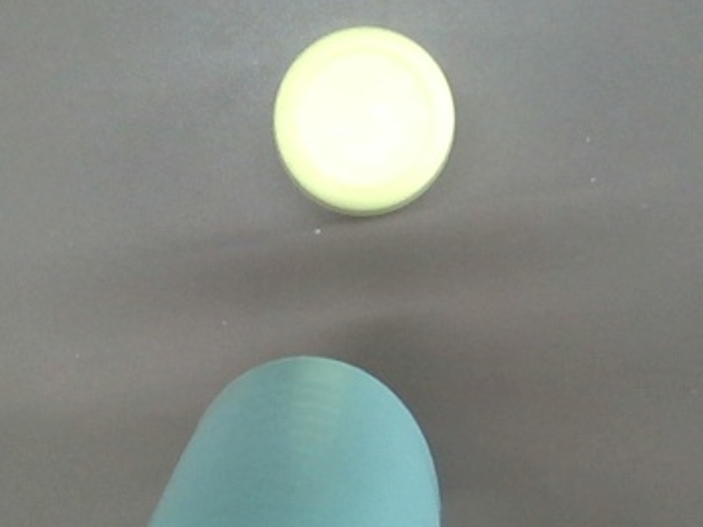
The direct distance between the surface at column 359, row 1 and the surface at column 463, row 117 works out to 62 mm.
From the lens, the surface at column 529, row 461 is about 349 mm away.
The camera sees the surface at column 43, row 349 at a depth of 344 mm.
